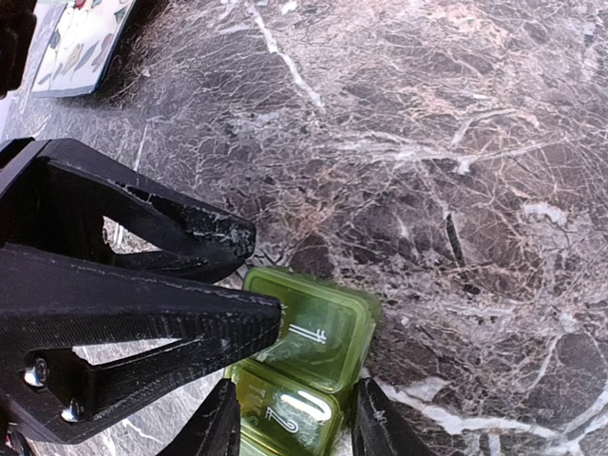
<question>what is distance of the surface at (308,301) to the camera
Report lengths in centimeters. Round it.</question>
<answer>9 cm</answer>
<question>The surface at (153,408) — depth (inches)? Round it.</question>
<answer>6 in</answer>
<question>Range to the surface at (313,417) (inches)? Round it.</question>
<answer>3 in</answer>
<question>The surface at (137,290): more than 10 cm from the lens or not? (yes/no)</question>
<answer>no</answer>
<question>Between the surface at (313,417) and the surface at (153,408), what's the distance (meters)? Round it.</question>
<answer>0.11 m</answer>
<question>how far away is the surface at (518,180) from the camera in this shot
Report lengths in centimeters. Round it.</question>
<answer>8 cm</answer>
